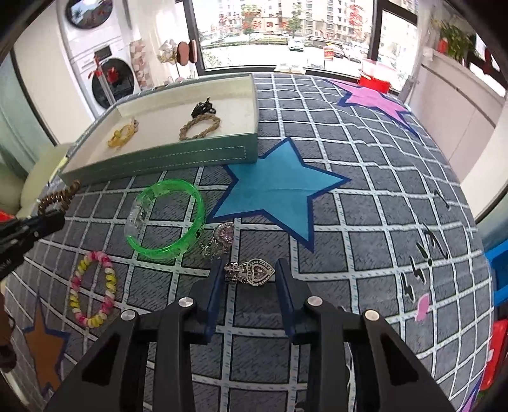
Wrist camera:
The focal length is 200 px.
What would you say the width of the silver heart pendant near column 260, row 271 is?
around 1.8 cm
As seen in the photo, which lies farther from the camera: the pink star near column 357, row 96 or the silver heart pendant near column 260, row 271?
the pink star
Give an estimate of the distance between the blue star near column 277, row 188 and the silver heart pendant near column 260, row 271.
around 7.7 cm
